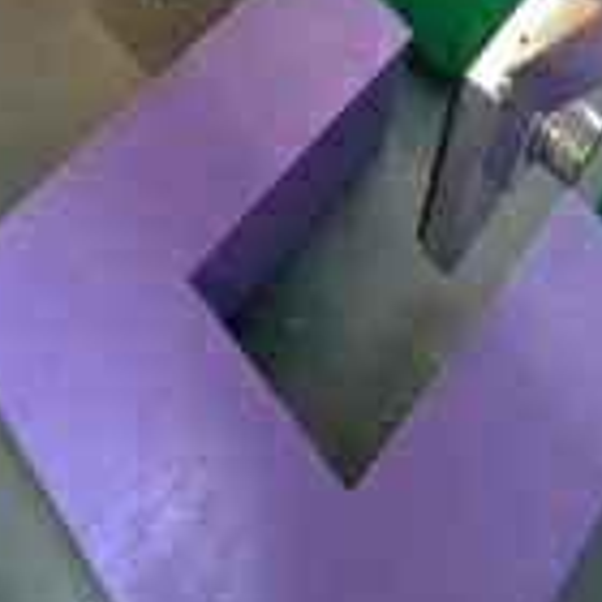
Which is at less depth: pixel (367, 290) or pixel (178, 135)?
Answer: pixel (178, 135)
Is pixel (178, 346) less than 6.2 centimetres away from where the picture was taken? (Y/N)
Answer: N
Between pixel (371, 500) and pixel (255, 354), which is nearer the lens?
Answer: pixel (371, 500)
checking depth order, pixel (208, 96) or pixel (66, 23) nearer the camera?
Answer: pixel (208, 96)
